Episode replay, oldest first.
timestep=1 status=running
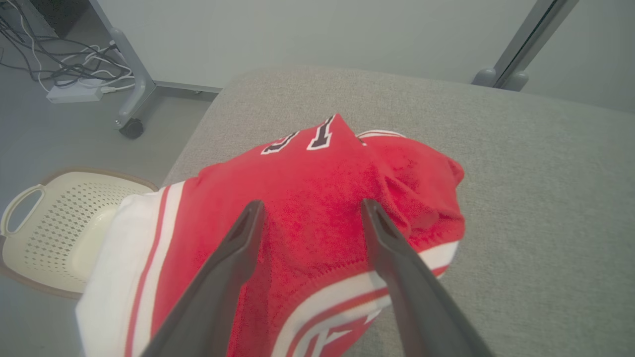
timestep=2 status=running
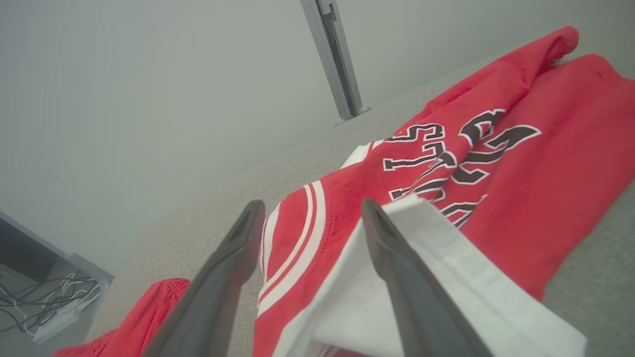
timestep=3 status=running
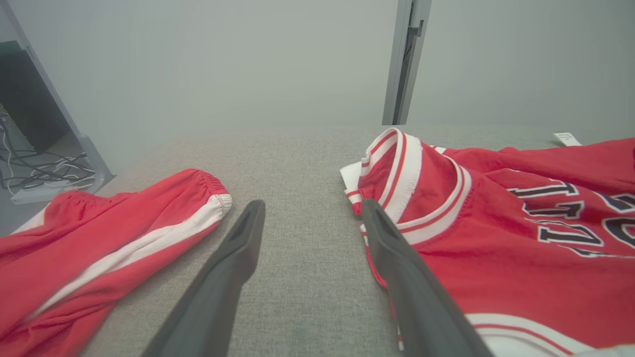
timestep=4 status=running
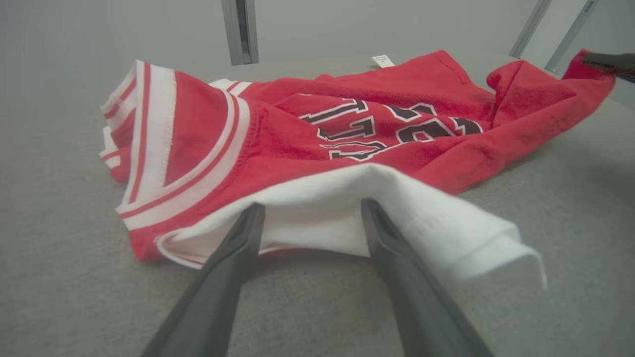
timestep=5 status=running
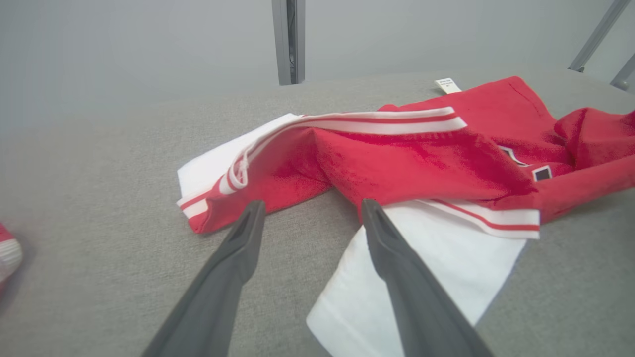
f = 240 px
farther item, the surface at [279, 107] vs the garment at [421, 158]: the surface at [279, 107]
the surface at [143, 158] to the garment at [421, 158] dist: 24.6 centimeters
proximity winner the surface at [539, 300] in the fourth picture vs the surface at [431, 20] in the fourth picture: the surface at [539, 300] in the fourth picture
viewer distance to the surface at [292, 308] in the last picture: 14.4 centimeters
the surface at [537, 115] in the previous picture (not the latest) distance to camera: 18.3 centimeters
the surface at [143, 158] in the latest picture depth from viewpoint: 23.1 centimeters
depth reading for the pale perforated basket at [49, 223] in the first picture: 51.4 centimeters
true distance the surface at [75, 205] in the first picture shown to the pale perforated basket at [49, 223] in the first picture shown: 6.2 centimeters
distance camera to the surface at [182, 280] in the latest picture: 15.1 centimeters
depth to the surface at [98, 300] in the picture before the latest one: 12.1 centimeters
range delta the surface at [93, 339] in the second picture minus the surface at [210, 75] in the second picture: -29.0 centimeters
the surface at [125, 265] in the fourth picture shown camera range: 13.3 centimeters
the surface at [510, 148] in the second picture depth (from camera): 19.6 centimeters
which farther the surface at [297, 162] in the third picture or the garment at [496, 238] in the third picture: the surface at [297, 162] in the third picture
